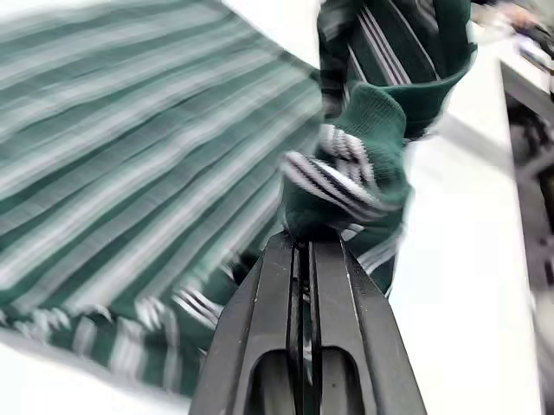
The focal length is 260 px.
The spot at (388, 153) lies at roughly 73 millimeters from the camera.
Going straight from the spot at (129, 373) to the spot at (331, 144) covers 144 millimeters.
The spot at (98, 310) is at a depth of 141 millimeters.
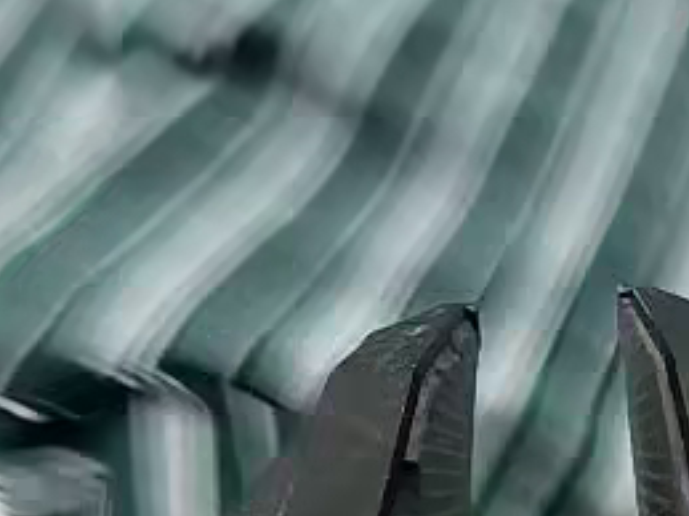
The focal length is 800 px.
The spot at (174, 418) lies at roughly 203 millimeters from the camera.
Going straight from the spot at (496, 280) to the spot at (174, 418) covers 87 millimeters.
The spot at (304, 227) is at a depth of 222 millimeters.
